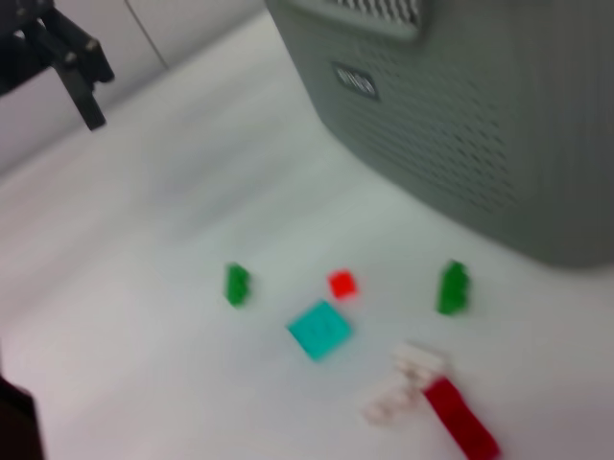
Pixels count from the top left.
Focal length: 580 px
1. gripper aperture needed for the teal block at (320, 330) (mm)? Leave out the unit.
32
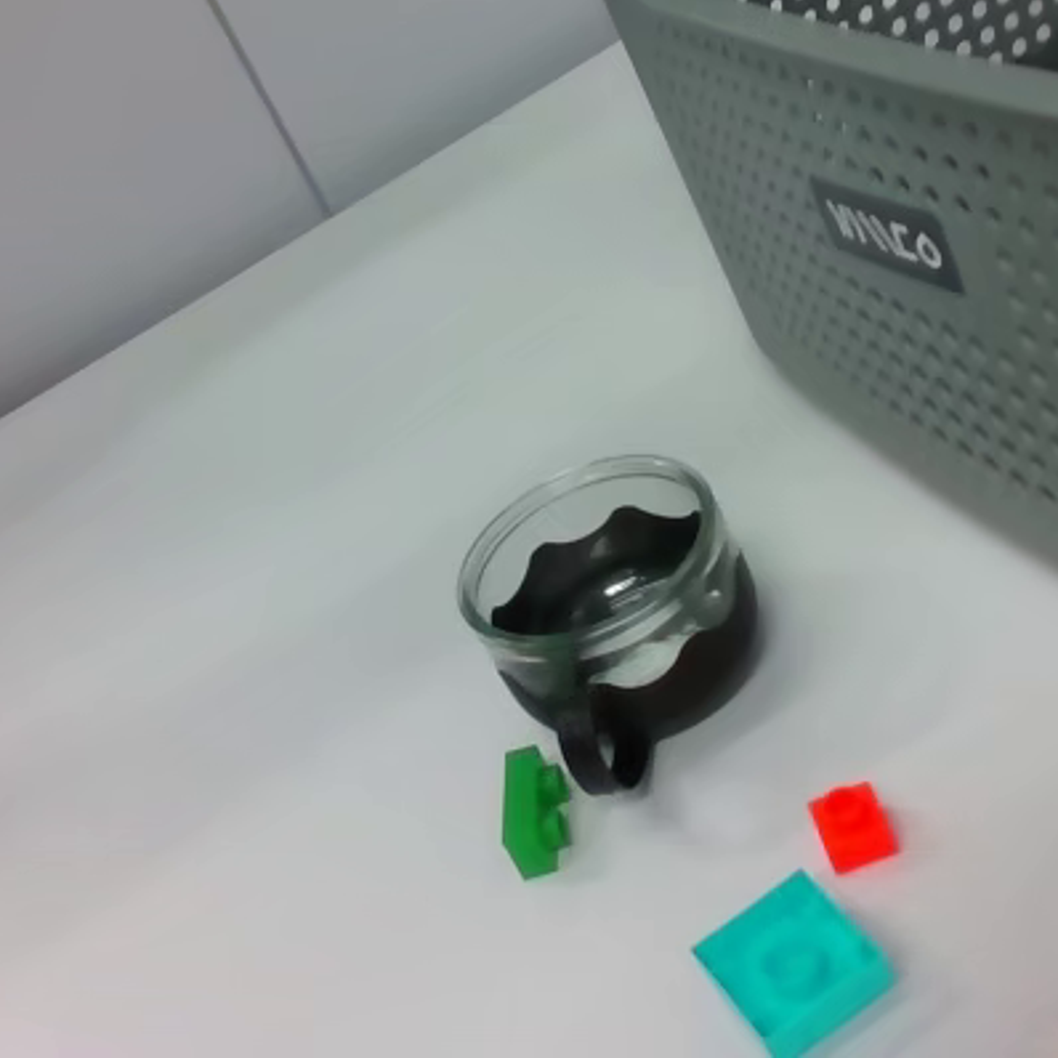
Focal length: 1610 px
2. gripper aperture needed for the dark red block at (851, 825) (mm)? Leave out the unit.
15
